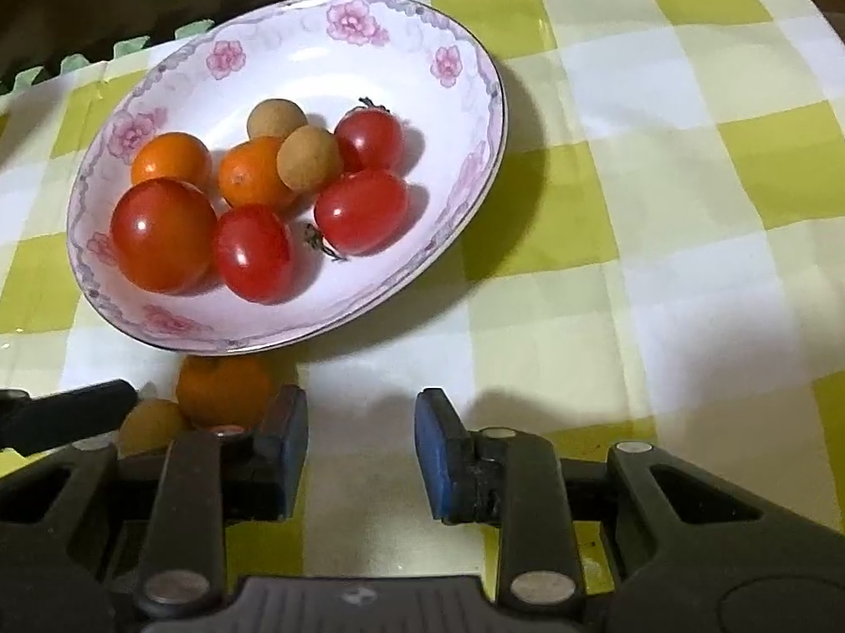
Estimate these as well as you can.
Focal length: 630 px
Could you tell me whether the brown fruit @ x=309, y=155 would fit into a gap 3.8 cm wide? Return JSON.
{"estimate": true}
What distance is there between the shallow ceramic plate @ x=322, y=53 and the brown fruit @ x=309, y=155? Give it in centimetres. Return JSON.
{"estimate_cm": 9.2}
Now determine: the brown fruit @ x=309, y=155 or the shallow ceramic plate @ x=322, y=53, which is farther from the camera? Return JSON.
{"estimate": "shallow ceramic plate"}
